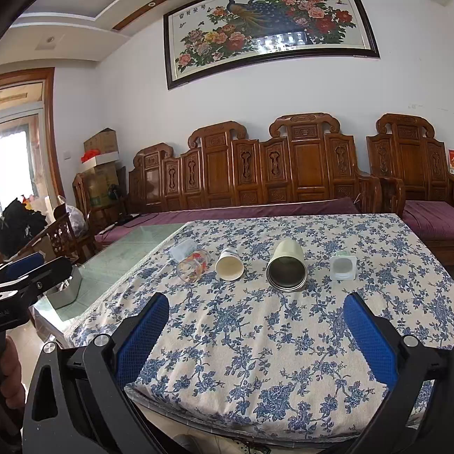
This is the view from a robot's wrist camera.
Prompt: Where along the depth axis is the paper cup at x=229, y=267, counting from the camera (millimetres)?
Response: 545

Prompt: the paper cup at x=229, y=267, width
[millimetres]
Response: 72

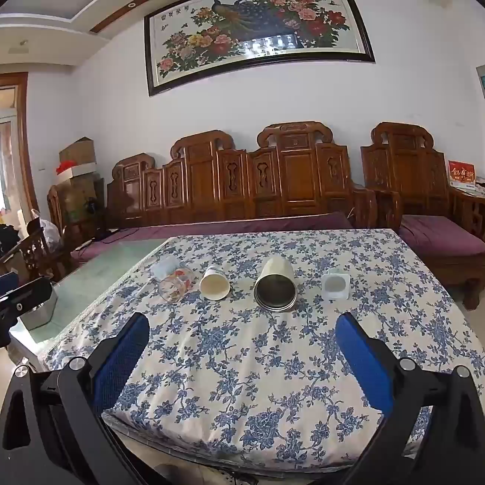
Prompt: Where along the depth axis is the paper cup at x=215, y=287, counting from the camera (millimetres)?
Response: 547

